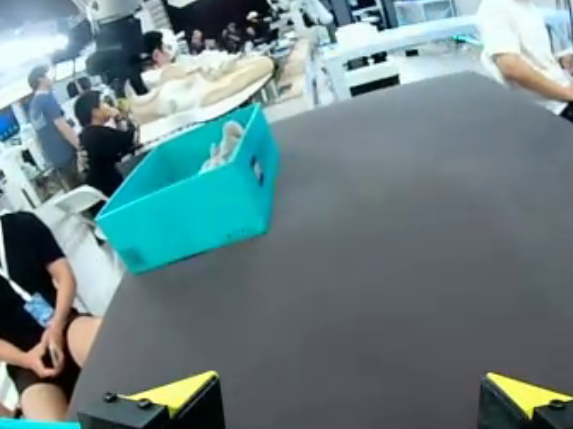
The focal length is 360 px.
What's the depth of the spot at (315, 115) in this frame, in cm? Roughly is fine. Don't use digits.
=> one hundred eight centimetres
How much distance separates the camera from the spot at (537, 315), in cm? Roughly is fine. Don't use digits.
=> twenty-nine centimetres
distance from camera to the spot at (351, 190), in cm? Roughly is fine. Don't use digits.
=> sixty-three centimetres
